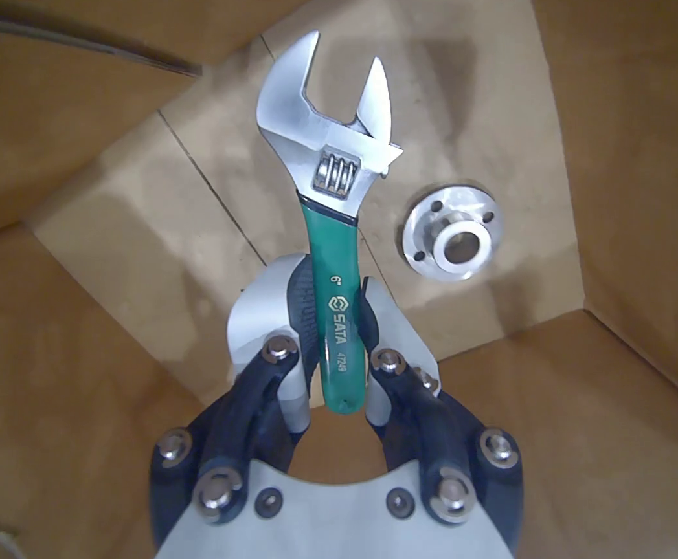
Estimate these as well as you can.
Q1. I'd like the distance from the camera to pixel 282,85. Roughly is fine.
A1. ~9 cm.

Q2. Would pixel 280,356 be more than 10 cm from the camera in this shot?
A2. No.

Q3. How far apart are pixel 265,446 and pixel 226,89 in real space, point to point? Roughly is fine.
A3. ~16 cm.

Q4. Judging by depth only, is pixel 248,389 nearer to the viewer than pixel 109,264?
A4. Yes.

Q5. Camera-to-pixel 403,479 range? Roughly is fine.
A5. ~6 cm.

Q6. Looking at this photo, what's the depth of pixel 265,446? Roughly is fine.
A6. ~8 cm.

Q7. What's the camera depth reading for pixel 226,89? Roughly is fine.
A7. ~15 cm.

Q8. Straight-line distance, pixel 248,389 to pixel 282,85? Roughly is fine.
A8. ~9 cm.

